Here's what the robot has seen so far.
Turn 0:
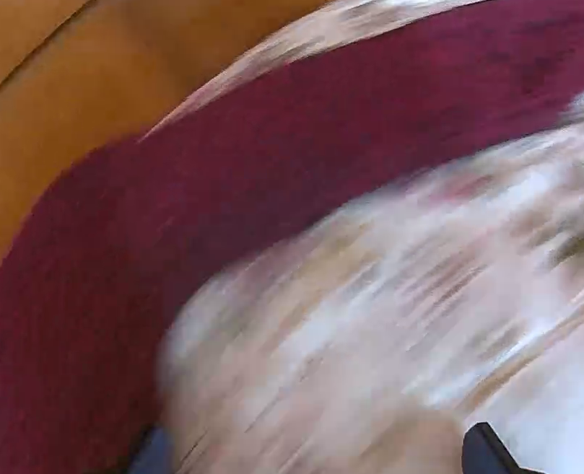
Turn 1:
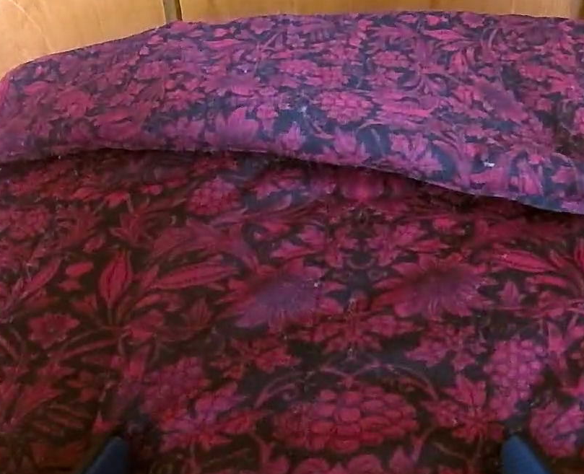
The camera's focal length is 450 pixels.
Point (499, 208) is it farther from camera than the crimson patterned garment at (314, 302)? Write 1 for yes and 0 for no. 1
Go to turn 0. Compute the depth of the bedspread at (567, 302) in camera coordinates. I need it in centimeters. 13.4cm.
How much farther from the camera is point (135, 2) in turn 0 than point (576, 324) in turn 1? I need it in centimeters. 27.0cm.
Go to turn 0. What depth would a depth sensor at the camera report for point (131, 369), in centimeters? 19.8cm.
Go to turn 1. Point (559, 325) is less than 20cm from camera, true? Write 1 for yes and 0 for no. 1
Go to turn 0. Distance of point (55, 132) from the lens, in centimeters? 42.1cm.
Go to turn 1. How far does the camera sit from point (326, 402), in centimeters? 9.6cm.
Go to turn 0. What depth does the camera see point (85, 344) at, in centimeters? 22.1cm.
